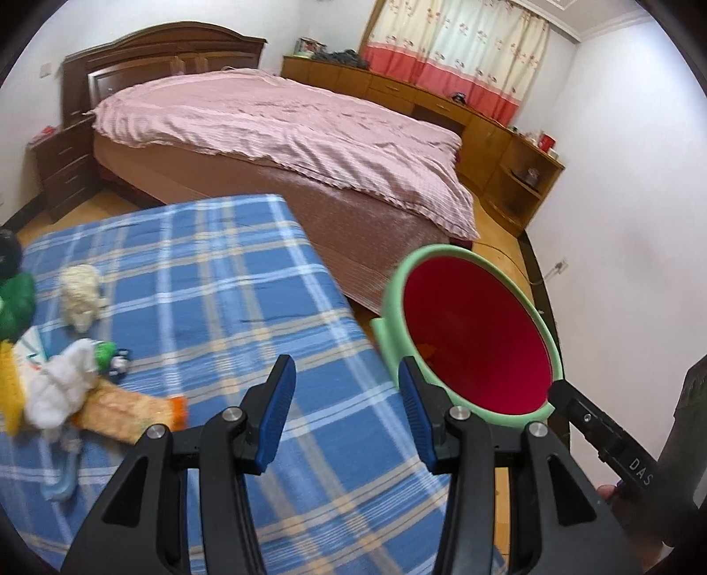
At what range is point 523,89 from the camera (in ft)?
6.228

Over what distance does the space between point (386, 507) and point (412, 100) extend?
10.189 feet

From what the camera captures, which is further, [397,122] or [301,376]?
[397,122]

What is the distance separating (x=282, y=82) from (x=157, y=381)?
2409 mm

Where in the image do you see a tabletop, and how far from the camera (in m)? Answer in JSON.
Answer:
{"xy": [212, 283], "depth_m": 0.244}

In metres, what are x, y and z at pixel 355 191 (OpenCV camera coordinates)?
(0.012, -0.266, 0.681)

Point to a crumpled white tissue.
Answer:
[61,385]

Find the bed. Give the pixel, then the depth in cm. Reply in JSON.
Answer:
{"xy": [283, 128], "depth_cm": 75.8}

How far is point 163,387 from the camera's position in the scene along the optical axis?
0.164 metres

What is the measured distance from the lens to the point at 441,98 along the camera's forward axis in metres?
2.173

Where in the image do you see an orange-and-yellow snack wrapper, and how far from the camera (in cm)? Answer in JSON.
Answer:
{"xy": [132, 413], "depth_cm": 12.6}

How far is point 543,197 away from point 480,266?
2.098m

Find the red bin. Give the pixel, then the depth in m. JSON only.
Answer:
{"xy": [477, 335], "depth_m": 0.407}

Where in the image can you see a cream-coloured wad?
[81, 301]

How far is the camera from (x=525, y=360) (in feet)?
1.046

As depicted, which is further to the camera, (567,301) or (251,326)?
(567,301)

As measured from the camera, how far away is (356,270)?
0.784 metres

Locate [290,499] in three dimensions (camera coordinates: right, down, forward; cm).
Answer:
(-4.1, 13.9, 14.1)

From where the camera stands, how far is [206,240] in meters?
0.280

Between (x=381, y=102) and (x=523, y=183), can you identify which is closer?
(x=523, y=183)

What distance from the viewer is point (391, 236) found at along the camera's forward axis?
699 mm

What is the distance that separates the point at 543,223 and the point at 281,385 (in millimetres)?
2274

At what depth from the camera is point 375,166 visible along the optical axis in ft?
2.274
